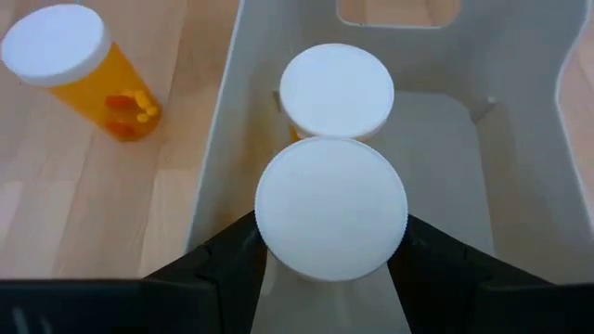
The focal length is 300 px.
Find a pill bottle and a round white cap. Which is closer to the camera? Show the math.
Pill bottle: pixel (62, 55), depth ≈ 13.4 cm
Round white cap: pixel (337, 84), depth ≈ 10.8 cm
Comparison: 10.8 < 13.4
Answer: round white cap
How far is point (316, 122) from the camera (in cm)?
10.3
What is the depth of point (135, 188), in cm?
16.0
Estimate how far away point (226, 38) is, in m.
0.21
